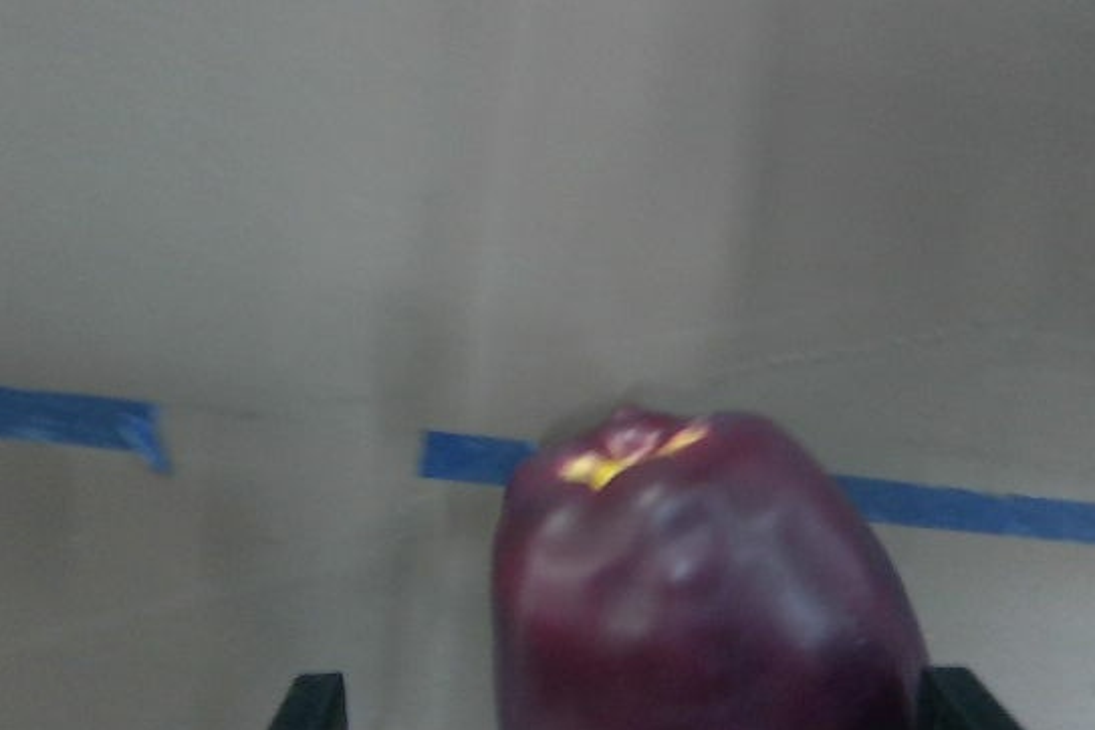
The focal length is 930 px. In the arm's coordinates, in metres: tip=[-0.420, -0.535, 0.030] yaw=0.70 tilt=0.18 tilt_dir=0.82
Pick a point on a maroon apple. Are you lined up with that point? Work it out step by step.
Maroon apple: pixel (710, 652)
Where the gripper would land: (618, 678)
Offset right in the picture ≈ 0.016 m
Offset up in the picture ≈ 0.005 m
Picture right, in the arm's axes = (cos(yaw), sin(yaw)) = (cos(0.70), sin(0.70)) = (0.765, 0.644)
Picture up, in the arm's axes = (-sin(yaw), cos(yaw)) = (-0.644, 0.765)
Move = offset right · picture right + offset up · picture up = 0.016 · (0.765, 0.644) + 0.005 · (-0.644, 0.765) = (0.009, 0.014) m
Goal = tip + move = (-0.420, -0.535) + (0.009, 0.014) = (-0.411, -0.521) m
Length of the move = √(0.009² + 0.014²) = 0.017 m
Lined up (within 0.02 m)? 0.017 < 0.02, so yes
